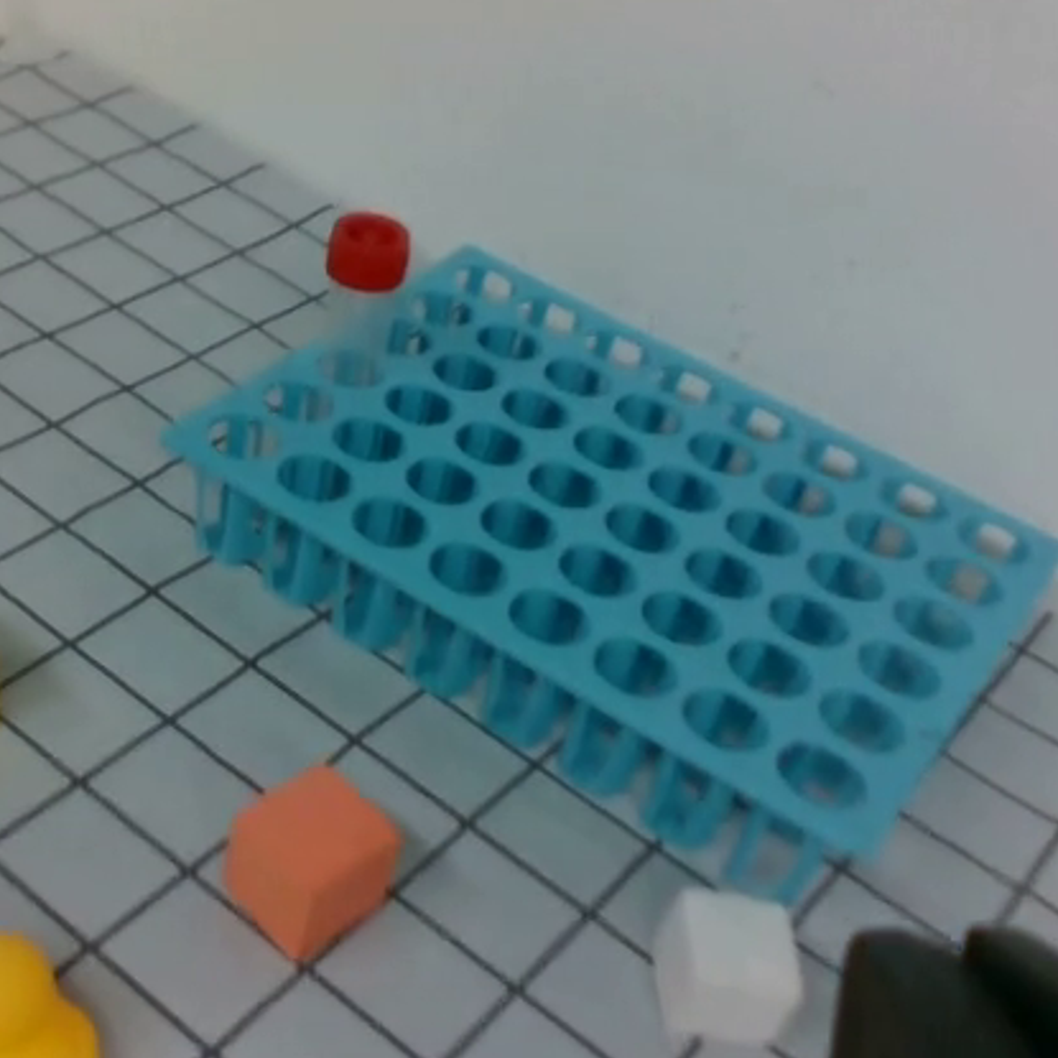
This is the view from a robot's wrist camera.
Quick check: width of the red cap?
31mm
